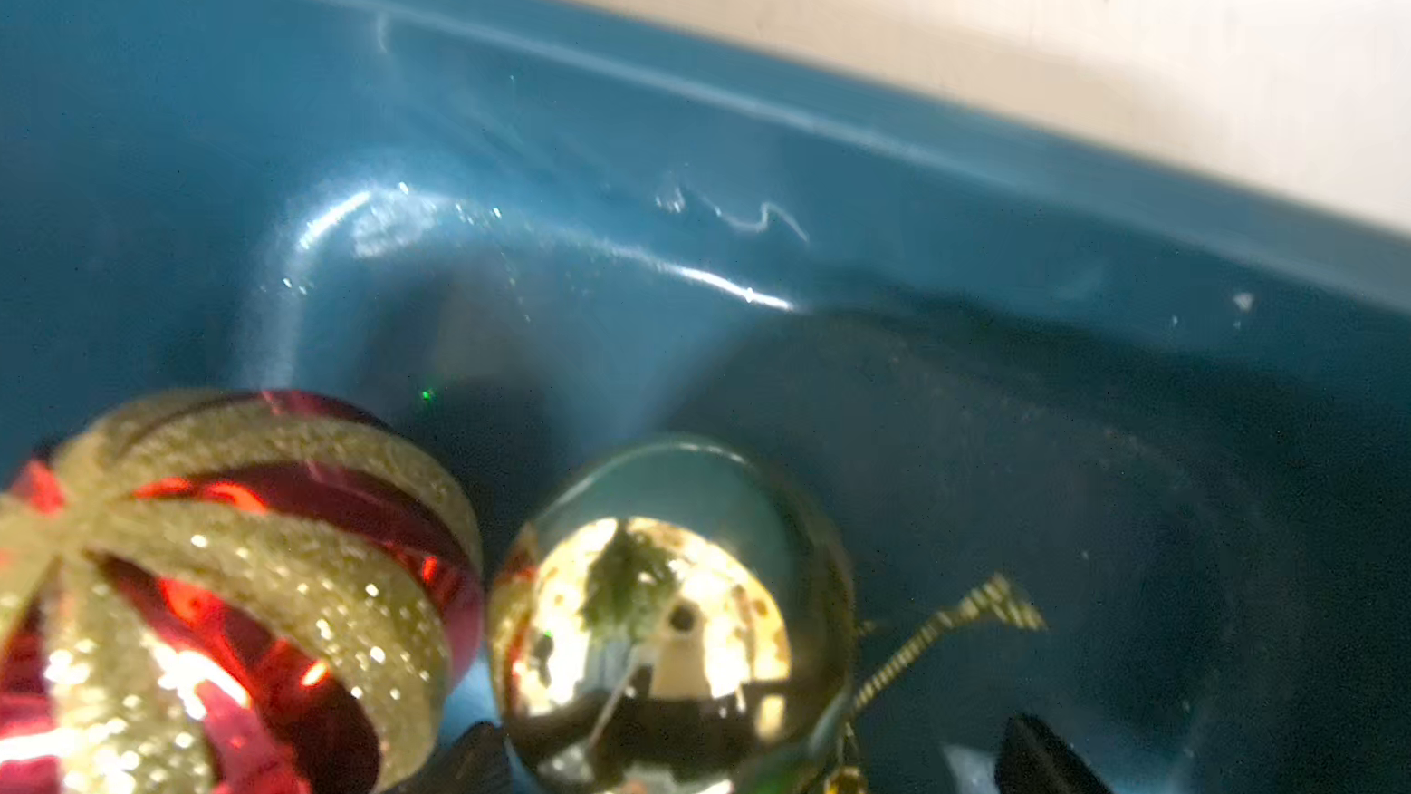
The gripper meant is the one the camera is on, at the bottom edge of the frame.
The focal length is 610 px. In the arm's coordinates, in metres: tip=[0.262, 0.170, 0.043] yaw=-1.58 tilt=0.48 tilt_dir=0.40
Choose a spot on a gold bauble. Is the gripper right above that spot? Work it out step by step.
Gold bauble: pixel (671, 641)
Spot straight below the gripper: (743, 760)
Gap right in the picture ≈ -0.006 m
Gap up in the picture ≈ 0.023 m
Picture right, in the arm's axes = (cos(yaw), sin(yaw)) = (cos(-1.58), sin(-1.58)) = (-0.009, -1.000)
Picture up, in the arm's axes = (-sin(yaw), cos(yaw)) = (1.000, -0.009)
Move = gap right × picture right + gap up × picture up = -0.006 × (-0.009, -1.000) + 0.023 × (1.000, -0.009) = (0.023, 0.006) m
New position = tip + move = (0.262, 0.170) + (0.023, 0.006) = (0.285, 0.176) m
Length of the move = √(0.023² + 0.006²) = 0.024 m
Lined up (within 0.02 m)? 0.024 ≥ 0.02, so no
